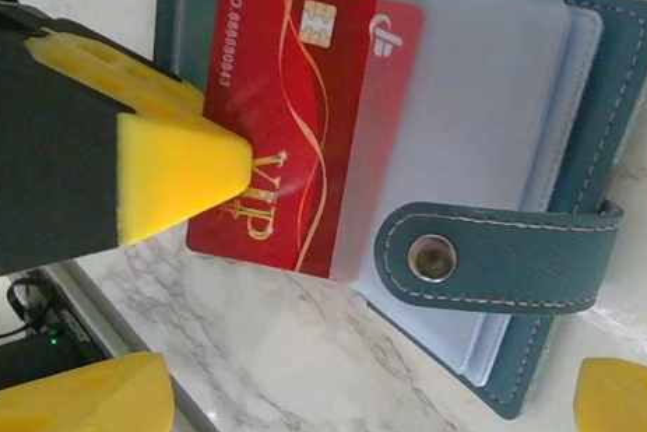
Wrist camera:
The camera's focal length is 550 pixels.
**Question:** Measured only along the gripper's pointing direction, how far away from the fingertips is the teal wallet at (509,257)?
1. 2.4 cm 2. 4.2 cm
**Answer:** 1

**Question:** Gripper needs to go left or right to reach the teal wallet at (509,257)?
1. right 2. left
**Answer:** 1

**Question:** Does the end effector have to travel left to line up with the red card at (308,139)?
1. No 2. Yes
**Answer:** 2

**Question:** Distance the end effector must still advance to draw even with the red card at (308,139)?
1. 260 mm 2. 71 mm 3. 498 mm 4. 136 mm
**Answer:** 2

